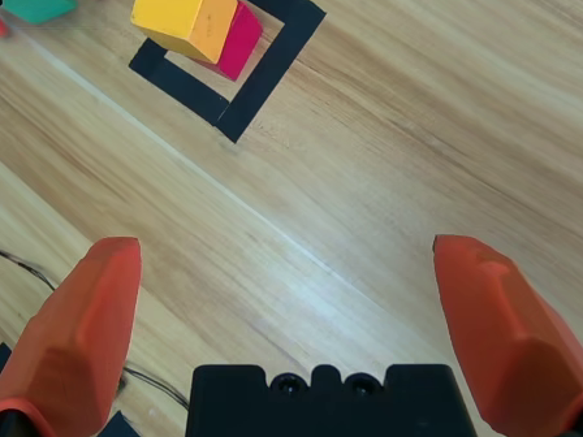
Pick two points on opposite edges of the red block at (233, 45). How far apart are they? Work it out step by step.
Real size ≈ 4.5 cm
Edge pixels: (216, 72), (254, 14)
Size in the image = √((254 - 216)² + (72 - 14)²) = 69 px
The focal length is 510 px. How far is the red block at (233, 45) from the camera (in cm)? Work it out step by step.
Depth = focal length · real size / size in the image = 510 · 4.5 / 69 = 33.3 cm
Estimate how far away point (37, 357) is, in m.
0.094
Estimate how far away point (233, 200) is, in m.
0.341
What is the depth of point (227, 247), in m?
0.341
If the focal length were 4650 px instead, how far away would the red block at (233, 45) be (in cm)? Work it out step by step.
Depth = focal length · real size / size in the image = 4650 · 4.5 / 69 = 303.3 cm
